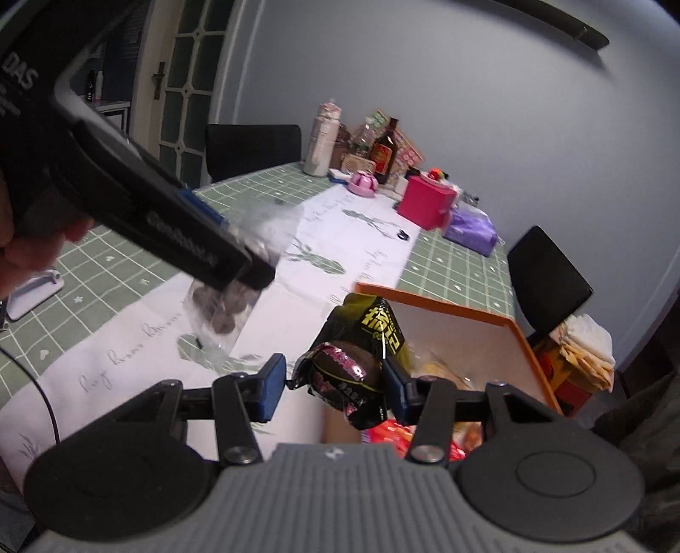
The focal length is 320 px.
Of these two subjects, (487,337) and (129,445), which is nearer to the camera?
(129,445)

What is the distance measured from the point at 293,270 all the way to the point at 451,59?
94.8 centimetres

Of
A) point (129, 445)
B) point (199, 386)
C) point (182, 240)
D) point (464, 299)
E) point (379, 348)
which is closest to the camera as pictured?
point (129, 445)

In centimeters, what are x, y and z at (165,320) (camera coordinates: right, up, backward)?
(-21.3, -4.2, -35.6)

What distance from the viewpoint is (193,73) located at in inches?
52.41

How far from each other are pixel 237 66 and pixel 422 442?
1544 millimetres

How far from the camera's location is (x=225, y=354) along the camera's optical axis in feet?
1.131

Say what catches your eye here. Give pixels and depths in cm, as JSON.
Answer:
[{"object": "orange box", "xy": [502, 328], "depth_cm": 36.1}, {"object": "dark green snack packet", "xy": [361, 353], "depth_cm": 13.7}]

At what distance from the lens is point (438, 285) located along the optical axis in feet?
1.998

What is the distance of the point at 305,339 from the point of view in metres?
0.402

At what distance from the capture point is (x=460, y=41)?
79.1 centimetres

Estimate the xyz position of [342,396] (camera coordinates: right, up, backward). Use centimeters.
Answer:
(0.3, -4.6, -12.8)

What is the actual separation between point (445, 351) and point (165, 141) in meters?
1.975

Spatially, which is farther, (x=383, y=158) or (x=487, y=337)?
(x=383, y=158)

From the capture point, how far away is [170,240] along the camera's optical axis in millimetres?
88

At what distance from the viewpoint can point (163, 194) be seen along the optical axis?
80 millimetres

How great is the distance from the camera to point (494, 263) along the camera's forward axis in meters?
0.796

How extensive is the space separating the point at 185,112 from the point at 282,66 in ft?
2.455
